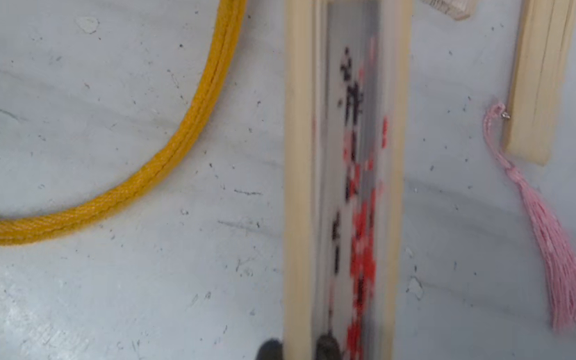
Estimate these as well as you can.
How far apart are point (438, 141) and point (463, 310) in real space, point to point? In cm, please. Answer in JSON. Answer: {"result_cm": 7.6}
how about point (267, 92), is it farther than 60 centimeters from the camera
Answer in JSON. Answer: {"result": false}
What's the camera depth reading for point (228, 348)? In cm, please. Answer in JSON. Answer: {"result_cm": 22.6}
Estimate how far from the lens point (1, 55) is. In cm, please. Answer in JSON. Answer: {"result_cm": 23.3}
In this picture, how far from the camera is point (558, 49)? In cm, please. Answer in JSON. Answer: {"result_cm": 24.3}
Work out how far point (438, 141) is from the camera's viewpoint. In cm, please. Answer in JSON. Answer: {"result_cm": 24.1}
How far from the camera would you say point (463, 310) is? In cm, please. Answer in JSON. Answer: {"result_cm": 23.3}
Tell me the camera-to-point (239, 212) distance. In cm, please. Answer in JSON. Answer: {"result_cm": 23.3}
